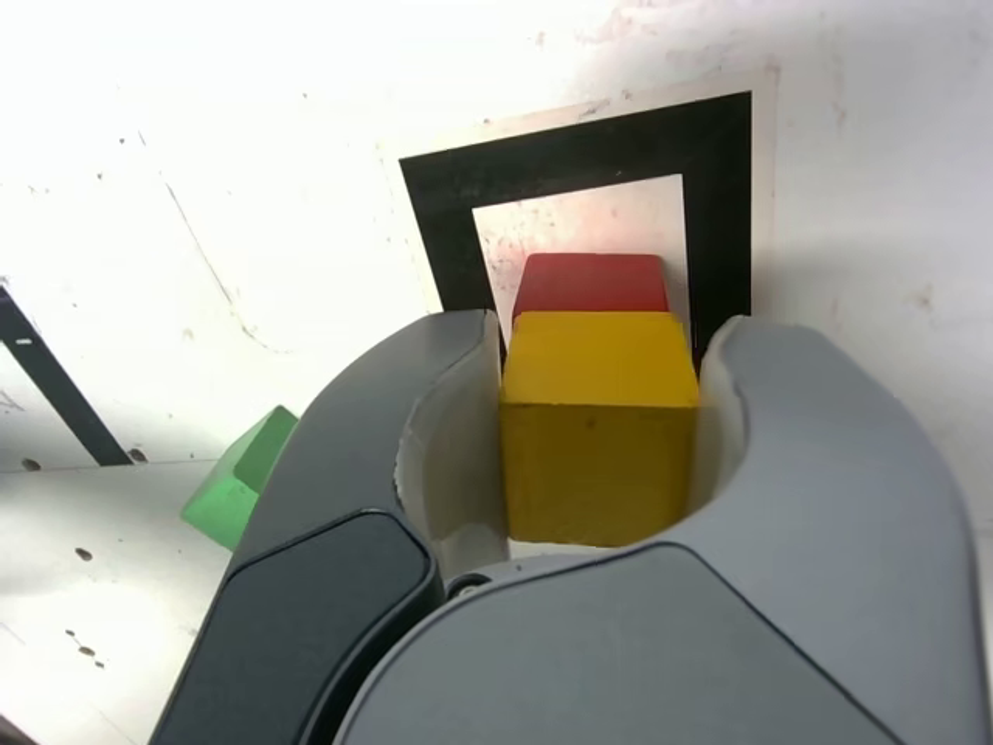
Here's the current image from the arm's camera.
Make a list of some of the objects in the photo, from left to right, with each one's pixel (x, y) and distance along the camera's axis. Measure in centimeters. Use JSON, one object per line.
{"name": "green block", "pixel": [222, 506], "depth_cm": 22.1}
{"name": "red block", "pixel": [565, 281], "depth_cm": 17.0}

